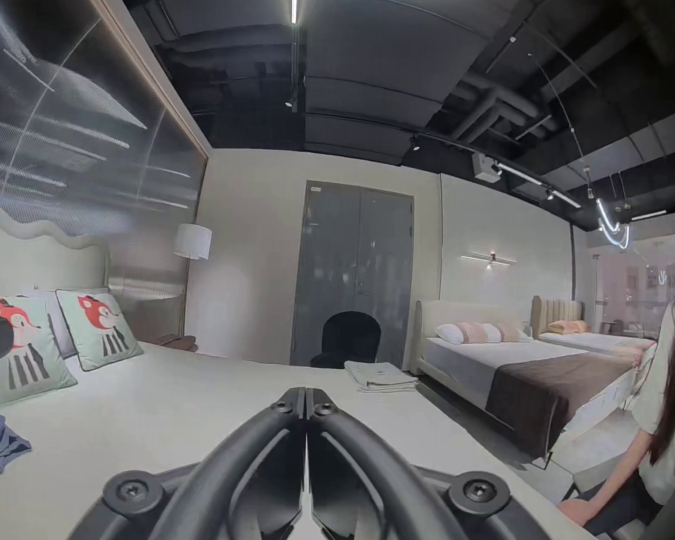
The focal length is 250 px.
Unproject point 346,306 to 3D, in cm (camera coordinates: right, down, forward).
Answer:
(11.7, 44.5, 298.4)

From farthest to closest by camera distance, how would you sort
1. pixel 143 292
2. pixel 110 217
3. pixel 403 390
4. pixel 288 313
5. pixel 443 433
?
pixel 288 313
pixel 143 292
pixel 110 217
pixel 403 390
pixel 443 433

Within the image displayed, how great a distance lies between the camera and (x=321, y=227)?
300.6 cm

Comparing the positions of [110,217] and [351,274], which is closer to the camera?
[110,217]

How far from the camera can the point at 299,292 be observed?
2.903 m

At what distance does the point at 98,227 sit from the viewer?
1139mm

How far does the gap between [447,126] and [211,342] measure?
4498mm

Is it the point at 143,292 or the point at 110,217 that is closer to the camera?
the point at 110,217

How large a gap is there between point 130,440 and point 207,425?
237mm

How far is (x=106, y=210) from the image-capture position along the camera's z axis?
3.956ft

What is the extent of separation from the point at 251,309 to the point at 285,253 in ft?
2.557

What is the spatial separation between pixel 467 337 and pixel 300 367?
6.898 ft

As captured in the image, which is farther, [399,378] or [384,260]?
[384,260]

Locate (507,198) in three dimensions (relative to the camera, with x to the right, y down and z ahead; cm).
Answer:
(287.2, -122.3, 347.6)

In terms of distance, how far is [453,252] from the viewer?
3.236 meters

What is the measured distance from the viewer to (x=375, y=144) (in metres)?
2.842

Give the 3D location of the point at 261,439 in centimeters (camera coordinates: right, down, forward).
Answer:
(-2.4, 5.6, 6.6)

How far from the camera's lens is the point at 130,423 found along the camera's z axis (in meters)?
0.430

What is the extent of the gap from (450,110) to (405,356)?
3540 millimetres

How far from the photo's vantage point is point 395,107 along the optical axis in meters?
2.108

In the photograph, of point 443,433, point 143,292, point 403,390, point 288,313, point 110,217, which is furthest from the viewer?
point 288,313

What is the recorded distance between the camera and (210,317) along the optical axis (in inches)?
106.14

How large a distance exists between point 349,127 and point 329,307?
83.42 inches
